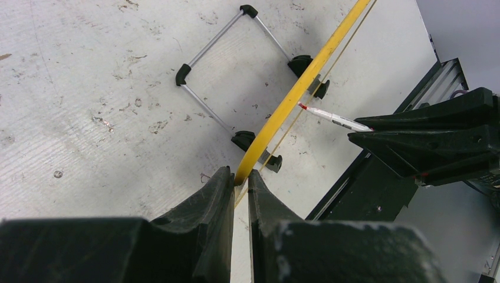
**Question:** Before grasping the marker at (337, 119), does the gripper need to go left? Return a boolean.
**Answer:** false

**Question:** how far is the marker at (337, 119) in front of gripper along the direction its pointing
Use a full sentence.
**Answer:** Projected onto the approach axis, the distance from the fingertips to the marker at (337, 119) comes to 12.5 cm.

